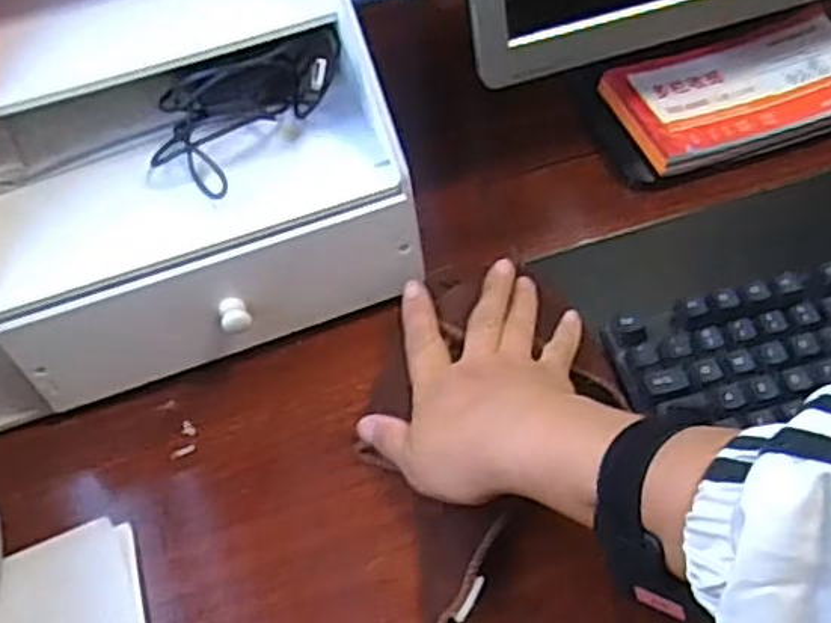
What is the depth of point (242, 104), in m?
0.453
